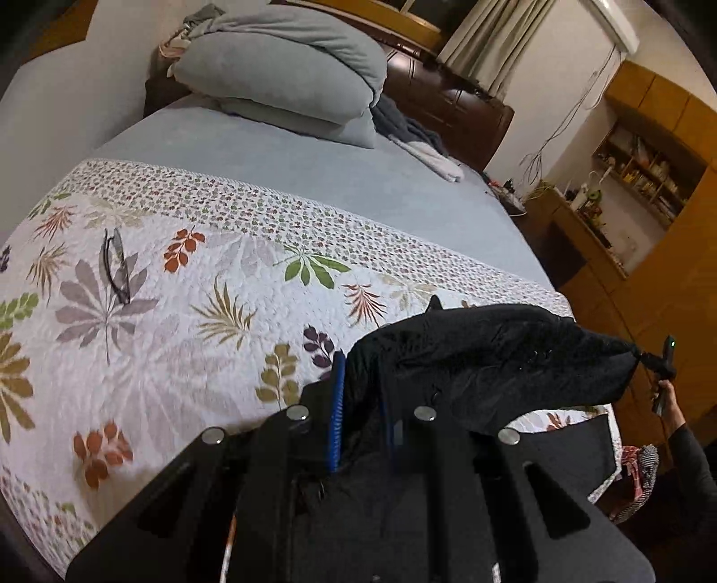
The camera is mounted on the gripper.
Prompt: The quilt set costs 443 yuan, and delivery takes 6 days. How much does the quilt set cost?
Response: 443 yuan

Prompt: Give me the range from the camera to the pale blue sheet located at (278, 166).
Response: 63.3 centimetres.

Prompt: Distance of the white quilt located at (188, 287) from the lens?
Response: 32.2 centimetres.

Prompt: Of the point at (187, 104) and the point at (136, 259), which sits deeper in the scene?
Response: The point at (187, 104).

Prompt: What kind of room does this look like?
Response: A bedroom

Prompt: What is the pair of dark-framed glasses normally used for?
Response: Helping someone see better

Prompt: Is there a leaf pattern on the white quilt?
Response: Yes, the white quilt has a pattern of colourful leaves.

